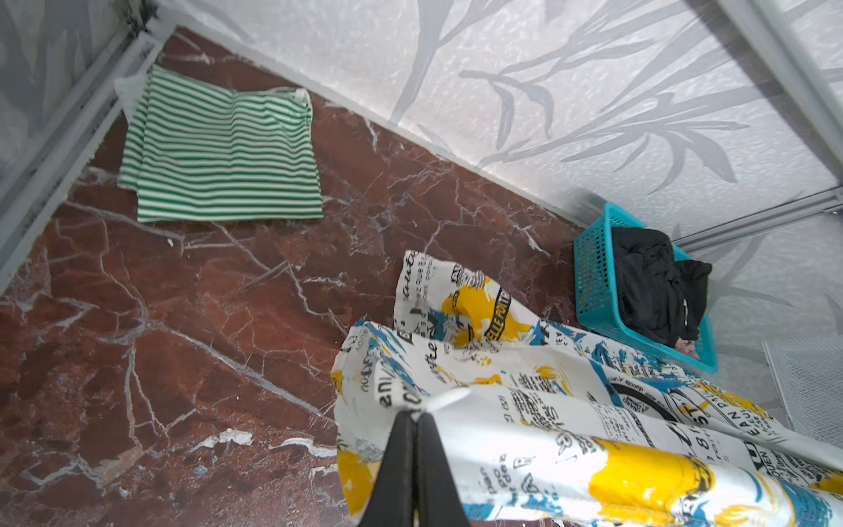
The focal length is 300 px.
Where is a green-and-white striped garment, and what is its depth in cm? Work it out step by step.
Pixel: (217, 154)
Edge pixels: (219, 87), (220, 220)
Size in the image = sqrt((220 - 219)^2 + (220 - 87)^2) = 133 px
Actual size ≈ 17.1 cm
Depth = focal length * actual size / size in the image = 300 * 17.1 / 133 = 38.6 cm
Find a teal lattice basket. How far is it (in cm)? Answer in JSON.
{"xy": [598, 315], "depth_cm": 56.1}
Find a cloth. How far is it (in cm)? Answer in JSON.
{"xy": [663, 288], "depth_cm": 61.5}
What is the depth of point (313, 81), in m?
0.493
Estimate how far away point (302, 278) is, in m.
0.393
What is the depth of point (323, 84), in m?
0.500
